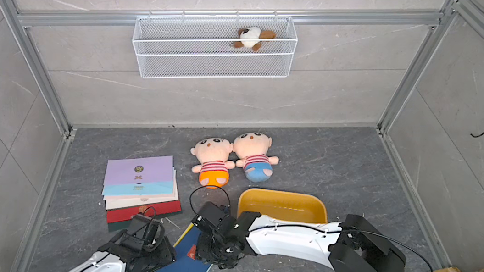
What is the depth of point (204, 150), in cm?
106.2
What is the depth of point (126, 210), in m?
1.005
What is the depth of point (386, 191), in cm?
105.4
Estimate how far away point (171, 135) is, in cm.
121.0
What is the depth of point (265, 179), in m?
1.040
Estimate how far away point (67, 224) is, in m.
0.983
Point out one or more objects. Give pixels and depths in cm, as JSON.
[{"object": "purple envelope", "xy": [147, 168], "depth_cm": 110.4}, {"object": "plush doll blue pants", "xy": [252, 148], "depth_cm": 106.7}]
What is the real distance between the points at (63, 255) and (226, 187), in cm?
50.8
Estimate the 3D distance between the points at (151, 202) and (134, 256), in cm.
38.2
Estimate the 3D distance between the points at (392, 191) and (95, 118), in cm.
105.0
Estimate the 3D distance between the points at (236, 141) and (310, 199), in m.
0.296
